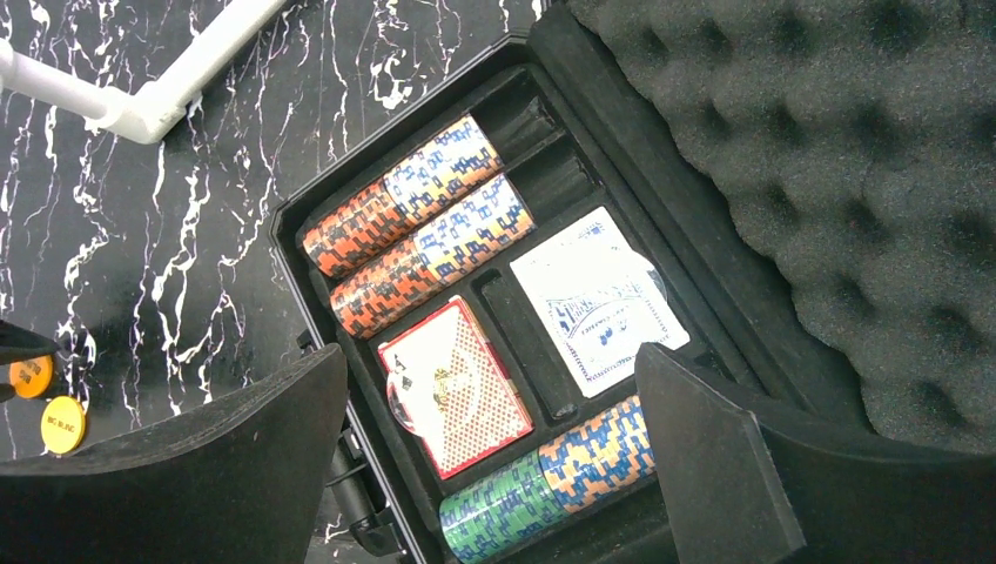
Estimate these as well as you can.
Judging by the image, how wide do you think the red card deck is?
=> 2.9 inches
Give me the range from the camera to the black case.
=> 11.1 inches
